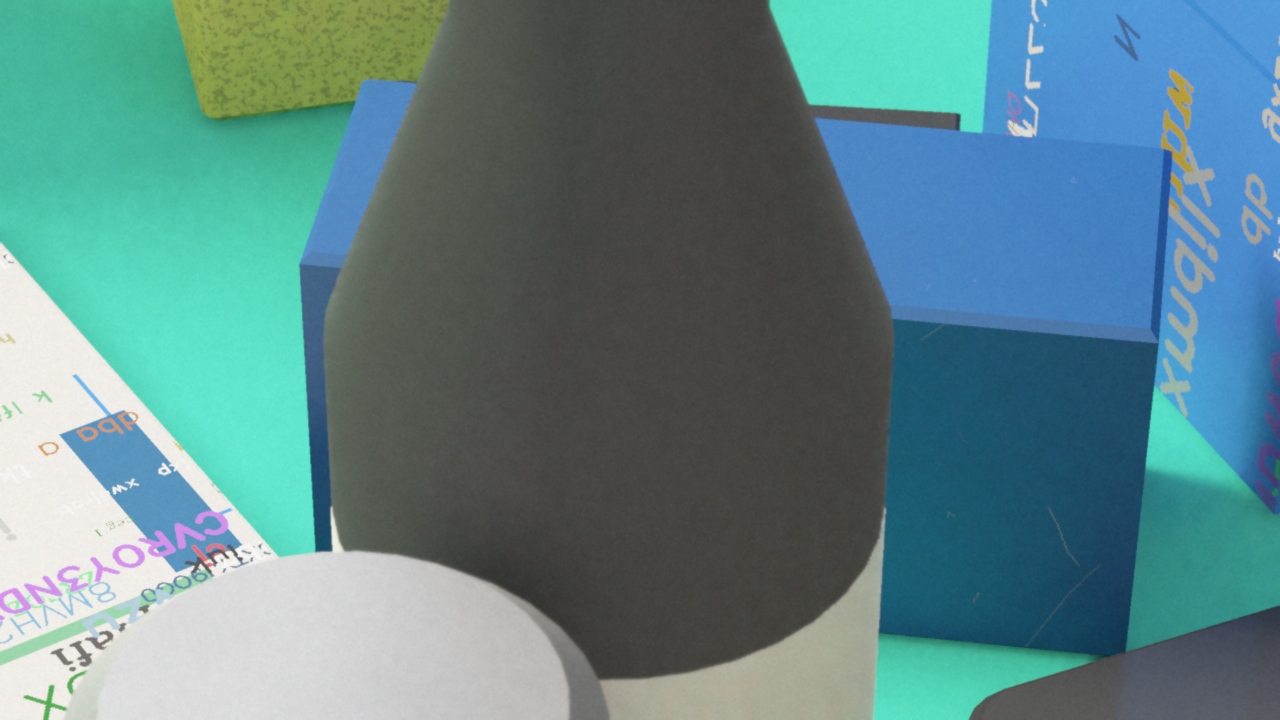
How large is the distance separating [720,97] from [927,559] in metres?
0.200

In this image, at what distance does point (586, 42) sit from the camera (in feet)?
1.283

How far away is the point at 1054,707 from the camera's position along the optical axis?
1.889 feet

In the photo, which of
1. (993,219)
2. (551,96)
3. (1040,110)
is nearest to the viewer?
(551,96)

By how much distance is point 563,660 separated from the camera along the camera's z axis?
39.7cm

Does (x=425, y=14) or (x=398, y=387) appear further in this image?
(x=425, y=14)

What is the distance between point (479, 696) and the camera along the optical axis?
39.2 cm

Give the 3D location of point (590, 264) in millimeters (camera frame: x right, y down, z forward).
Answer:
(-5, -9, 400)

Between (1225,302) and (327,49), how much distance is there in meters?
0.167

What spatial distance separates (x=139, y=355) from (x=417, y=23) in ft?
0.275

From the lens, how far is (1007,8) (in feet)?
2.154

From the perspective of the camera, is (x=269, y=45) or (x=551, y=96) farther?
(x=269, y=45)

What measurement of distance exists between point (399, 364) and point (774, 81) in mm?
47

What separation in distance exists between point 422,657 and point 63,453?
20.5 cm

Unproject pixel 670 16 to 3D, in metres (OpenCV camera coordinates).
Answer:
(0.003, -0.033, 0.391)

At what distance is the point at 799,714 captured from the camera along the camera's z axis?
0.436 meters

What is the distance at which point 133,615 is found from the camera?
564mm

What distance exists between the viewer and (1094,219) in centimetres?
57.9

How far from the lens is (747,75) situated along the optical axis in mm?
401

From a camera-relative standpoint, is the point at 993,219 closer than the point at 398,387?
No

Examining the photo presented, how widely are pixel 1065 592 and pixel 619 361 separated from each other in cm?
19.8

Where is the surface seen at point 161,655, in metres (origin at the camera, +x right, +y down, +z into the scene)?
(-0.046, 0.029, 0.397)

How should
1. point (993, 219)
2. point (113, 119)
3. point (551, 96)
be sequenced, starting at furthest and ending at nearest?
point (113, 119)
point (993, 219)
point (551, 96)
